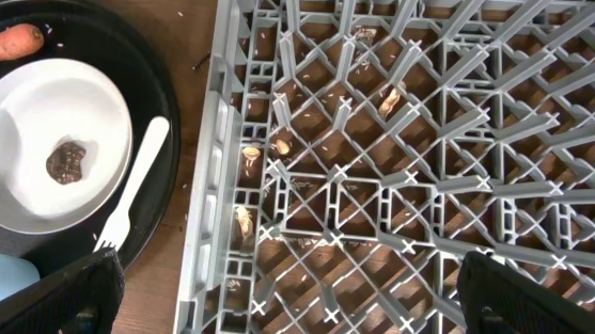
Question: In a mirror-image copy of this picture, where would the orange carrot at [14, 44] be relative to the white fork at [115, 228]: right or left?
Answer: right

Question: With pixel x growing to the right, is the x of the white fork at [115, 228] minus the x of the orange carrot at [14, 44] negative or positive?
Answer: positive

